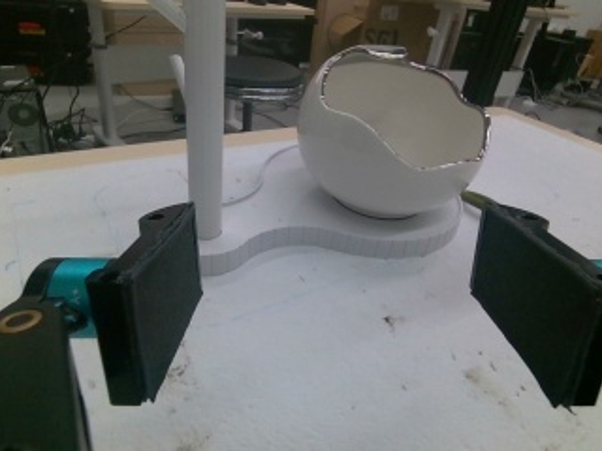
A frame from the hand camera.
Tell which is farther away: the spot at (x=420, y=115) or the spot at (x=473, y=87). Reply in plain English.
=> The spot at (x=473, y=87) is the more distant one.
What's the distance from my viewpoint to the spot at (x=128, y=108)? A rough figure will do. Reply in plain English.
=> It's about 2.2 m away.
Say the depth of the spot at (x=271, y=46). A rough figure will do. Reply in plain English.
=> That's 2.7 m.
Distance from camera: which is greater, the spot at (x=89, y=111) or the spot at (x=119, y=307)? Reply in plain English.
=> My answer is the spot at (x=89, y=111).
